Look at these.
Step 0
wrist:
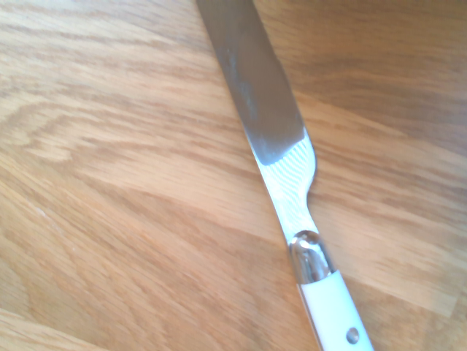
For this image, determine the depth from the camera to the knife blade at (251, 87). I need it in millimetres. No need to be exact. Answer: 125
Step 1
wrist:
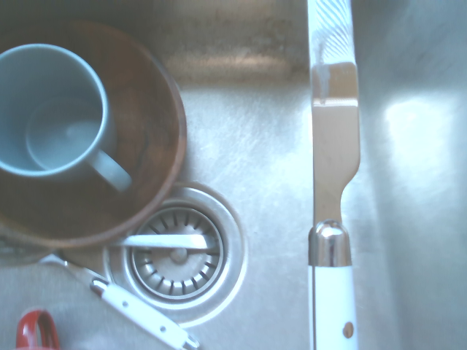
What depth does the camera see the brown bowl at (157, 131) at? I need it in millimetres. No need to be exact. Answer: 376
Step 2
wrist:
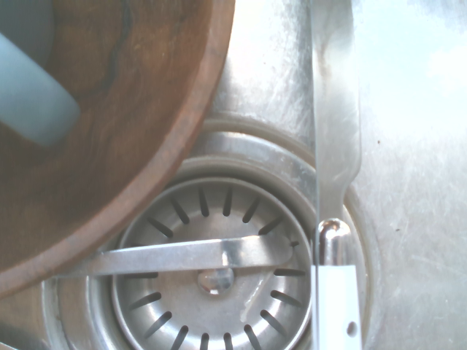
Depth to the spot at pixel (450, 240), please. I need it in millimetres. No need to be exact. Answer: 165
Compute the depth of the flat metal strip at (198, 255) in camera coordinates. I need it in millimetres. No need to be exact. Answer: 152
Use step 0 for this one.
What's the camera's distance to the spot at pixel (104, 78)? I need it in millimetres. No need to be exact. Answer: 125
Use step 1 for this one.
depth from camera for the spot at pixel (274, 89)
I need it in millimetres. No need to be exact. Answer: 404
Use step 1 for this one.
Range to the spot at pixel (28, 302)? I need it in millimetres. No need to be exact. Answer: 352
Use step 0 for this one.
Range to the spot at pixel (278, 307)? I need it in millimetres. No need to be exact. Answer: 129
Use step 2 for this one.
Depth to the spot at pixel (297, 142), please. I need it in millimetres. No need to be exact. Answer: 166
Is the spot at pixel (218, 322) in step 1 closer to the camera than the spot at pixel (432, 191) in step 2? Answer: No
